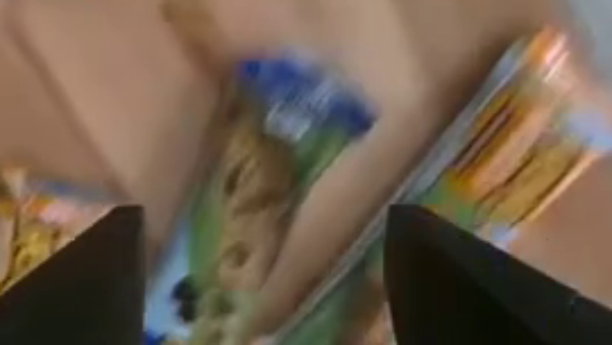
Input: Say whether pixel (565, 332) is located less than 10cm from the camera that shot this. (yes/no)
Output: Yes.
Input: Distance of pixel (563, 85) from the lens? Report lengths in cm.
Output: 21.5cm.
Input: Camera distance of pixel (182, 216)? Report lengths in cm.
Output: 21.5cm.
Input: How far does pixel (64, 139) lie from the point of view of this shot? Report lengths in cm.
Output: 20.8cm.
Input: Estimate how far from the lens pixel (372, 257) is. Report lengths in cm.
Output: 22.4cm.
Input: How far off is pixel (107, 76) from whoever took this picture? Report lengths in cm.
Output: 20.2cm.
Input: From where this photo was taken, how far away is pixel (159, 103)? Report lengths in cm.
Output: 20.7cm.
